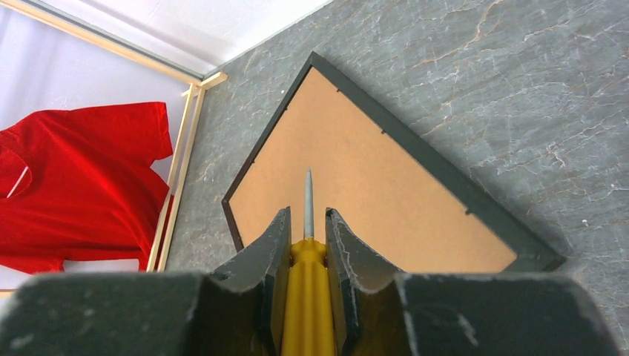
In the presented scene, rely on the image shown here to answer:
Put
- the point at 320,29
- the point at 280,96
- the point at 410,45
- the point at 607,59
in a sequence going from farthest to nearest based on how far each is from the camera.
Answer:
the point at 280,96 > the point at 320,29 > the point at 410,45 > the point at 607,59

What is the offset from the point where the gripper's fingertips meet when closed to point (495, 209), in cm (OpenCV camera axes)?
(16.0, 1.0, 12.6)

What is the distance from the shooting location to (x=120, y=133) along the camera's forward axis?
0.702 meters

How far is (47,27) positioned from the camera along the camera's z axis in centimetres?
79.0

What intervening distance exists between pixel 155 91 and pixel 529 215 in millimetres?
983

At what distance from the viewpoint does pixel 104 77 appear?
872 mm

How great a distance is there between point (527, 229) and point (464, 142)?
0.106 meters

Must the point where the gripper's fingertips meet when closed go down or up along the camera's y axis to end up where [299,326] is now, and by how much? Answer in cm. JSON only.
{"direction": "down", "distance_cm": 2.5}

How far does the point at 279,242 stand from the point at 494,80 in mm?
315

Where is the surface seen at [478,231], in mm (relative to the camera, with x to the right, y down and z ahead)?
(146, 46, 282)

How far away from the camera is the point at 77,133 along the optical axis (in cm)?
65.8

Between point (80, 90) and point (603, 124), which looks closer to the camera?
point (603, 124)

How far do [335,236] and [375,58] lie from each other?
0.402 m

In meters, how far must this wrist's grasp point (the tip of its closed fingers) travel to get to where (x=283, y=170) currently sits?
0.376

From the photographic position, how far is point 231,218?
2.025 ft

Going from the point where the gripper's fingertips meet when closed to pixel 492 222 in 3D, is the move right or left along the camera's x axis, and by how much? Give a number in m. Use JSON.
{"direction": "right", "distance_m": 0.156}

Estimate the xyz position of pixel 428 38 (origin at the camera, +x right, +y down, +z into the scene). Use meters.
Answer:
(0.142, -0.173, 0.391)

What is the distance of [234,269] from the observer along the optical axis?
0.078m

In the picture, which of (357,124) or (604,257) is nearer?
(604,257)

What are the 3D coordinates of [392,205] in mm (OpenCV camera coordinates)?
(87, 29, 354)

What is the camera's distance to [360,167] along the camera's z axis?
0.400 metres

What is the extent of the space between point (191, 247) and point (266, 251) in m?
0.736

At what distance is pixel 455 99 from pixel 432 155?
0.229 ft

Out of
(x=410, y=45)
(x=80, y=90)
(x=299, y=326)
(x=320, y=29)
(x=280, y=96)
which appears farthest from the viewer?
(x=80, y=90)

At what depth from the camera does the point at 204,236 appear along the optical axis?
724 millimetres

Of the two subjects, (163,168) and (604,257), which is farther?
(163,168)

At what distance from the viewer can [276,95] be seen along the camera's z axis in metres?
0.633
